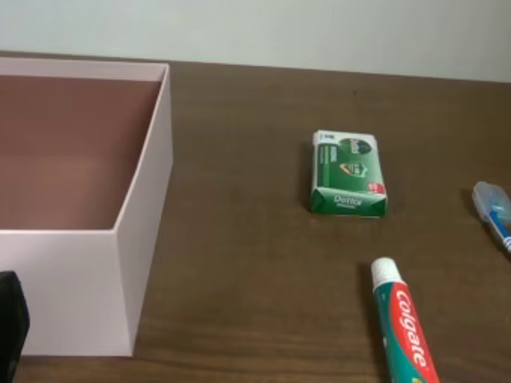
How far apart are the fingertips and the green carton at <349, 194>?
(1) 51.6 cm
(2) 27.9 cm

(2)

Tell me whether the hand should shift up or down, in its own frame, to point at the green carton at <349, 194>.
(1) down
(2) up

(1)

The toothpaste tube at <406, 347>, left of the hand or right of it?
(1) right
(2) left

(1)

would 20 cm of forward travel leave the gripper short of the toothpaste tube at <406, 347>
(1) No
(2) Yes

(1)

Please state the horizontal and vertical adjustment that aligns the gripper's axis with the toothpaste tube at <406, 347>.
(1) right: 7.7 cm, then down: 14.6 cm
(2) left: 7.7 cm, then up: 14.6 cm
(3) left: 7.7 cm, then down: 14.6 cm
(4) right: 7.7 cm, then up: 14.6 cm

(1)

